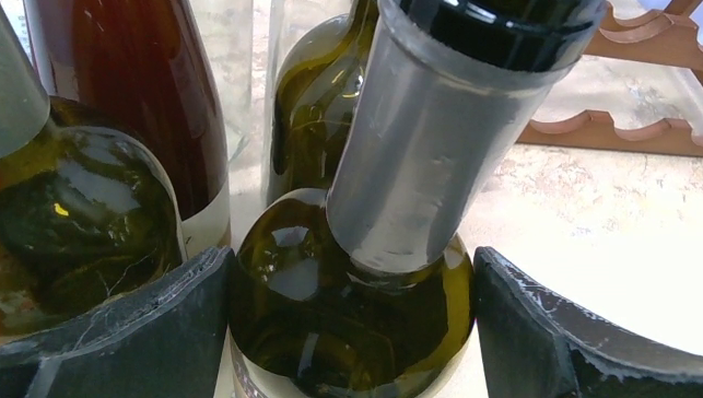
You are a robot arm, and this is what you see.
Question: Estimate depth: the spot at pixel (16, 62). Reply in plain English.
Answer: The camera depth at the spot at pixel (16, 62) is 3.7 inches.

Question: The spot at pixel (436, 300) — depth? Reply in plain English.
Answer: In this image, the depth of the spot at pixel (436, 300) is roughly 4.6 inches.

Question: Work out how far the spot at pixel (143, 334) is from the camera's viewpoint. Reply in plain English.
Answer: The estimated depth of the spot at pixel (143, 334) from the camera is 3.6 inches.

Question: What's the camera depth reading for the spot at pixel (461, 199)? Reply in plain English.
Answer: The photo places the spot at pixel (461, 199) at a depth of 3.6 inches.

Question: Please tell me the depth of the spot at pixel (330, 118) as seen from the camera. Reply in plain English.
Answer: The range from the camera to the spot at pixel (330, 118) is 6.4 inches.

Question: Kindly provide the distance between the spot at pixel (34, 227) and the spot at pixel (143, 334). Reply in plain English.
Answer: The real-world distance between the spot at pixel (34, 227) and the spot at pixel (143, 334) is approximately 1.8 inches.

Question: How much farther from the viewer is the spot at pixel (693, 266) than the spot at pixel (34, 227)? Reply in plain English.
Answer: The extra depth of the spot at pixel (693, 266) over the spot at pixel (34, 227) is 11.7 inches.

Question: What is the distance between the spot at pixel (330, 118) and the spot at pixel (16, 62), measured point to point? Reply in plain English.
Answer: A string stretched from the spot at pixel (330, 118) to the spot at pixel (16, 62) would measure 3.5 inches.

